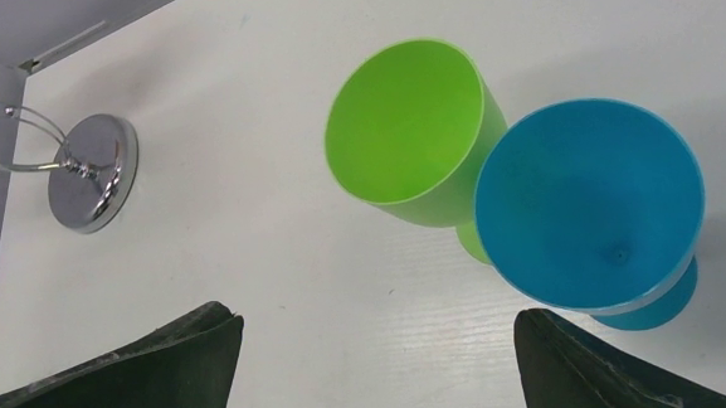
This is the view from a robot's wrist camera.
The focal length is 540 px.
Query: How much approach distance remains between the fingertips and the blue cup at (590, 180) in inches? Digits only.
Result: 4.4
Query: Is my end effector aligned on the green cup at (417, 127) inside 1.1in? True or false?
Result: False
Query: For alignment with the blue cup at (590, 180), would you move the gripper left or right?
Result: right
Query: Going 10in along the direction the fingers point: short of the green cup at (417, 127) still? True or false?
Result: False
